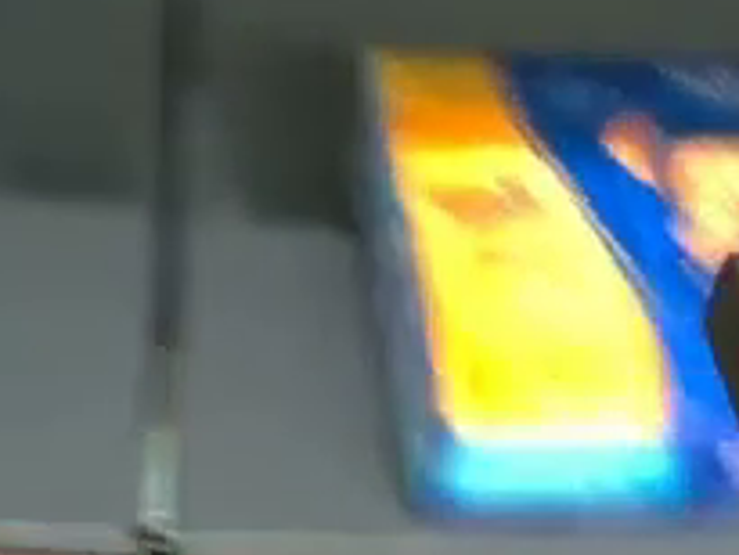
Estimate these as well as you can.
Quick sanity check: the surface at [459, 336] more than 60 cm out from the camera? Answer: no
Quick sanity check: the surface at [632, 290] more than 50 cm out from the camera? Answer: no
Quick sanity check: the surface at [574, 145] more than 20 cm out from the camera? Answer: yes
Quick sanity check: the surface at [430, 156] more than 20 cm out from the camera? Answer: yes
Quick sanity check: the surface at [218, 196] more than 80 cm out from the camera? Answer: no
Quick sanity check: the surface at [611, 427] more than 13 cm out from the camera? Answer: yes
